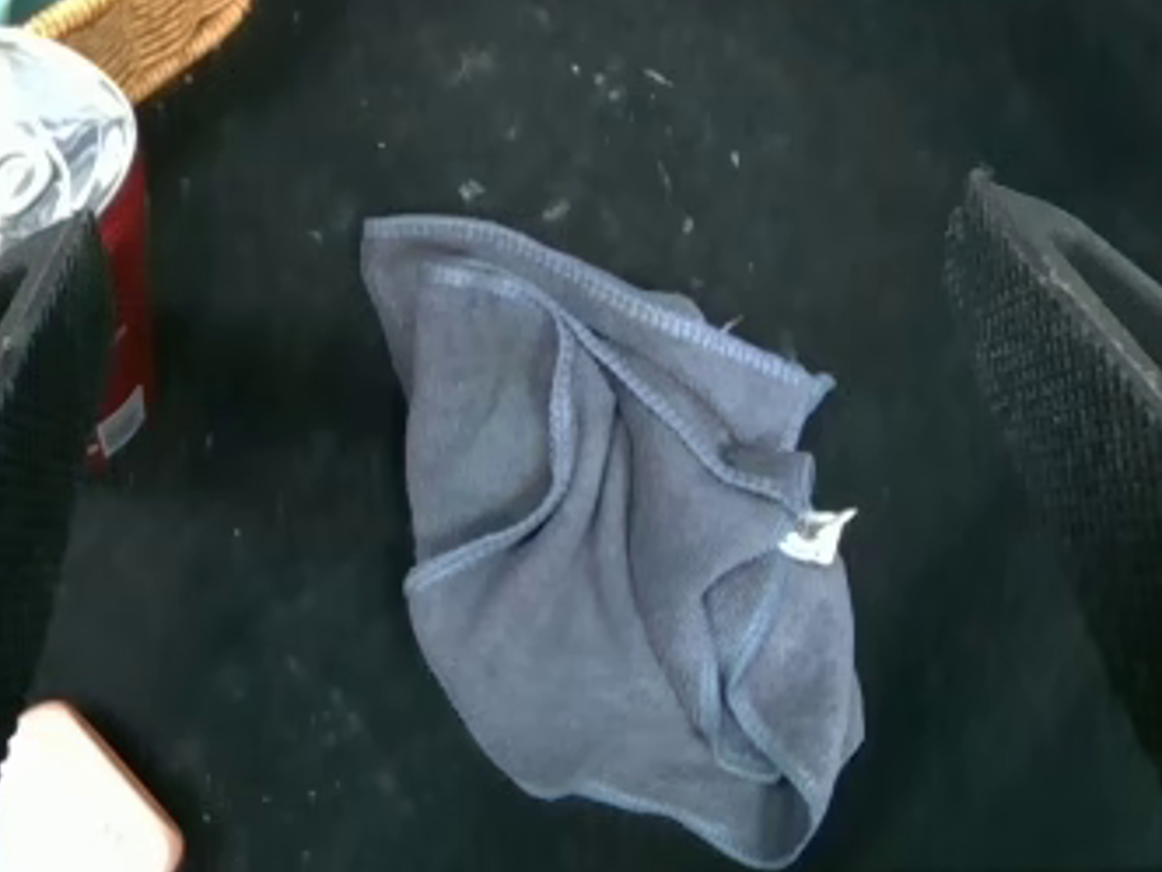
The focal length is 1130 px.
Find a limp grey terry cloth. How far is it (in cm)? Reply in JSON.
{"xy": [624, 586], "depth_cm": 30.7}
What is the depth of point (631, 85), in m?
0.409
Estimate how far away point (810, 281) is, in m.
0.394
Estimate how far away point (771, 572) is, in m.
0.308
